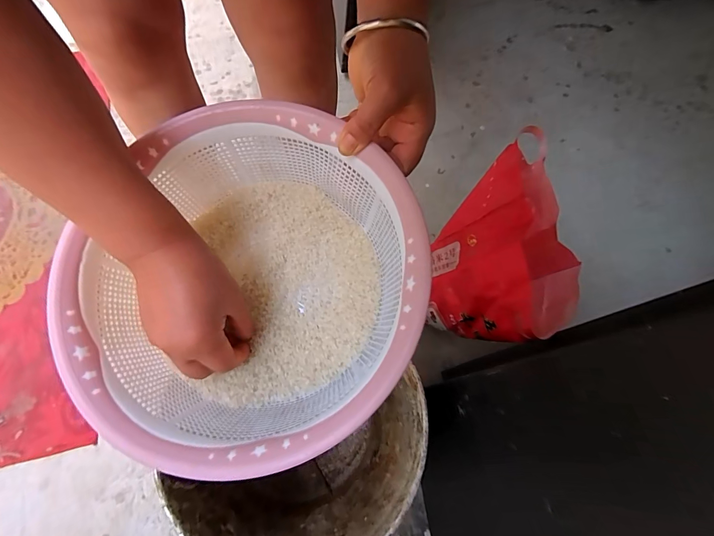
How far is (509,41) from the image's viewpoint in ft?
4.05

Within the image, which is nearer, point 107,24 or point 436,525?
point 107,24

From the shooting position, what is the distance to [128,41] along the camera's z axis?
426 mm

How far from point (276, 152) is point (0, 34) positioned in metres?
0.18

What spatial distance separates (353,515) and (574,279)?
41.3cm

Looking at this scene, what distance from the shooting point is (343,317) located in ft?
1.14

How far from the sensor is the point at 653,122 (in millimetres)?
1162

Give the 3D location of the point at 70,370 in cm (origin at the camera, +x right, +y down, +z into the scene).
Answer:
(-20.7, 7.4, 25.7)

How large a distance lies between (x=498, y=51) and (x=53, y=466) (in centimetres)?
166.2

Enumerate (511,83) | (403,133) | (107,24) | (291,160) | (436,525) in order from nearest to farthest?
(403,133)
(291,160)
(107,24)
(436,525)
(511,83)

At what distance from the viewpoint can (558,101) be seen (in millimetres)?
1130

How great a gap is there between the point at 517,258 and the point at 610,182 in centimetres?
92.2

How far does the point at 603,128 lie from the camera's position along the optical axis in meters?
1.14

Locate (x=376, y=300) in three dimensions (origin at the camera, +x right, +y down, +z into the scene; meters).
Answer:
(0.019, 0.031, 0.338)

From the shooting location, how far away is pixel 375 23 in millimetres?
265

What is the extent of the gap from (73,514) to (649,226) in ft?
5.01

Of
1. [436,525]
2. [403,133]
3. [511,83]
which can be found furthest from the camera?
[511,83]

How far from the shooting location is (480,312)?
53.9 cm

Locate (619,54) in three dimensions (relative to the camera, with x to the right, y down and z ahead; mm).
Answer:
(931, -758, 1262)

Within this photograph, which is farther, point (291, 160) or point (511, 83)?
point (511, 83)

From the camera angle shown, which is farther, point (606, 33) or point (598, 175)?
point (606, 33)

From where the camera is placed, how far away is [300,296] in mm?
359

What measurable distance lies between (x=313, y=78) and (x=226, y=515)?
1.965 feet
